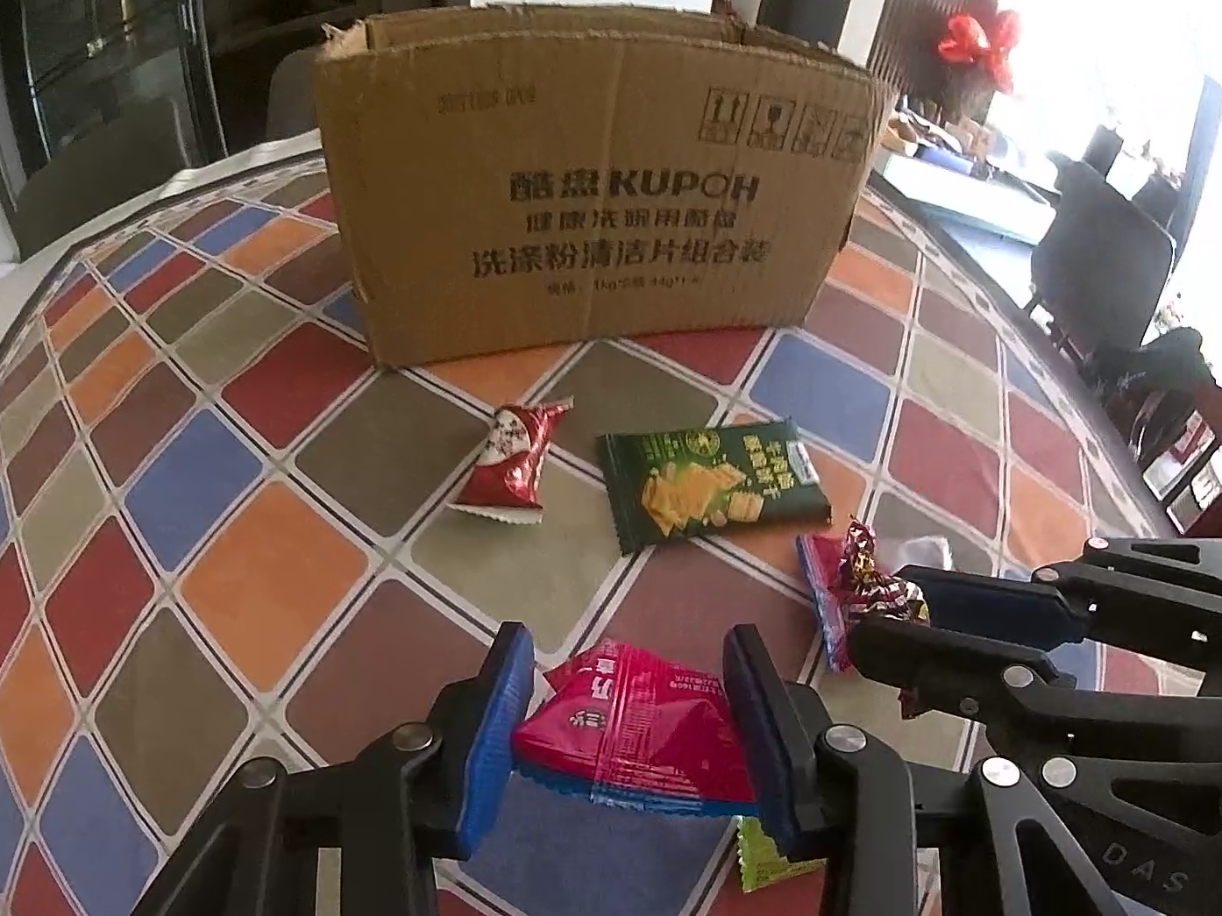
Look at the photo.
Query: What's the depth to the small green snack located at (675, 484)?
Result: 0.202 m
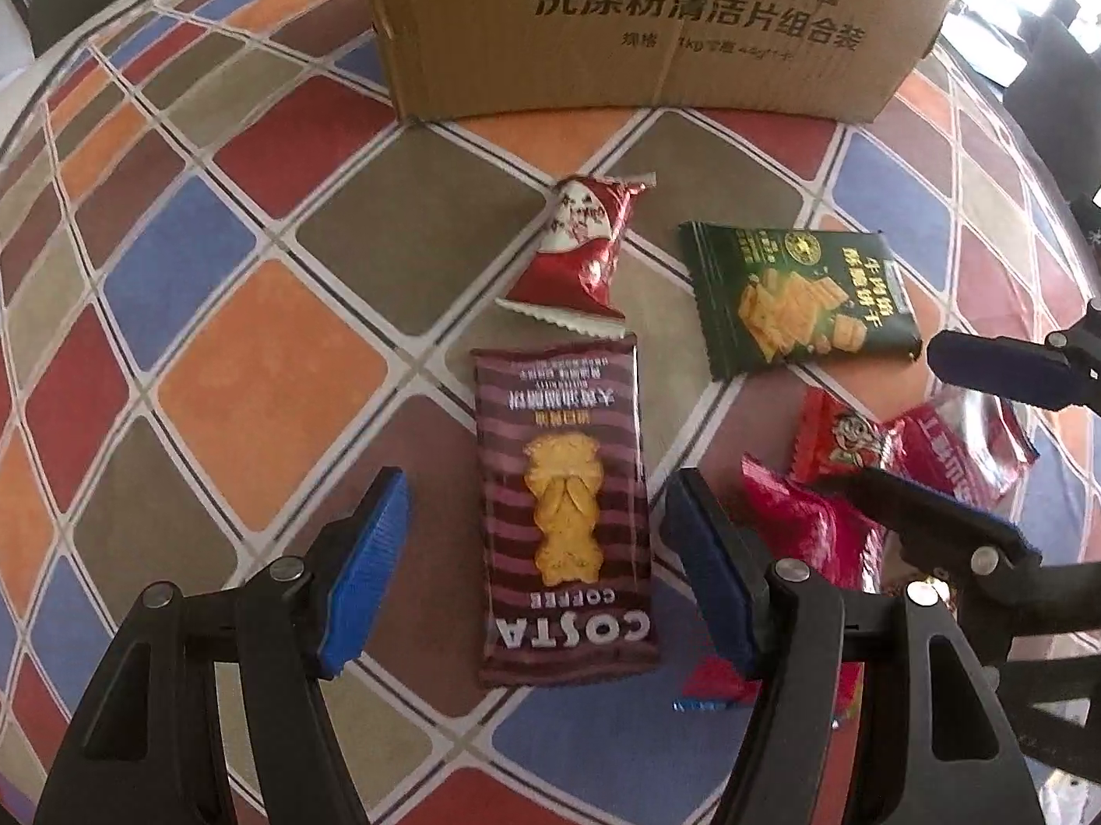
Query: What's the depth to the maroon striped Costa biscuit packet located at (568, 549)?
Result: 0.108 m
